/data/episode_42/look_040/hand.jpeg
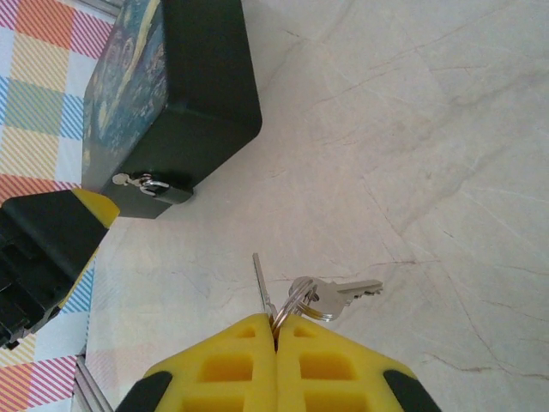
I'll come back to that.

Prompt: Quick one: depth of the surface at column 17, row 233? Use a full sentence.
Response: The z-distance from the camera to the surface at column 17, row 233 is 19.5 centimetres.

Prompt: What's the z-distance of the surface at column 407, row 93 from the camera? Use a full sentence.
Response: Measured from the camera, the surface at column 407, row 93 is 18.8 centimetres away.

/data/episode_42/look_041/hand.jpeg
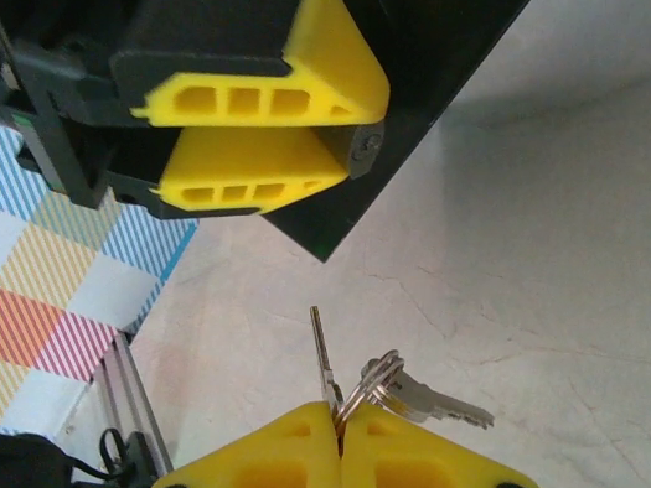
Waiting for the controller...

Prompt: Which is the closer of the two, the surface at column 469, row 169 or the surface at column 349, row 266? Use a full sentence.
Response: In the depth comparison of the surface at column 469, row 169 and the surface at column 349, row 266, the closer one is the surface at column 469, row 169.

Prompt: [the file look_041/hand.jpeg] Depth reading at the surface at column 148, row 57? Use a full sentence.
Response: The scene depth at the surface at column 148, row 57 is 10.4 centimetres.

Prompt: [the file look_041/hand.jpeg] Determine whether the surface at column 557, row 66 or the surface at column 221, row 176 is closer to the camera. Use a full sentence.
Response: Between the surface at column 557, row 66 and the surface at column 221, row 176, the lens is nearest to the surface at column 221, row 176.

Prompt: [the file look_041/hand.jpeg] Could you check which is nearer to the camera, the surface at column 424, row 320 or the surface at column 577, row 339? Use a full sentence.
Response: Weighing the surface at column 424, row 320 against the surface at column 577, row 339 for camera distance, the nearer is the surface at column 577, row 339.

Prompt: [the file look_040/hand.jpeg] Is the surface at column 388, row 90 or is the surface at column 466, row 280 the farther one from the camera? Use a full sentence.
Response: Between the surface at column 388, row 90 and the surface at column 466, row 280, the more distant from the lens is the surface at column 388, row 90.

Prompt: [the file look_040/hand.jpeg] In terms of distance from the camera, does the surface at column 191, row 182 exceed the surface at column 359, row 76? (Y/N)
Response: Y

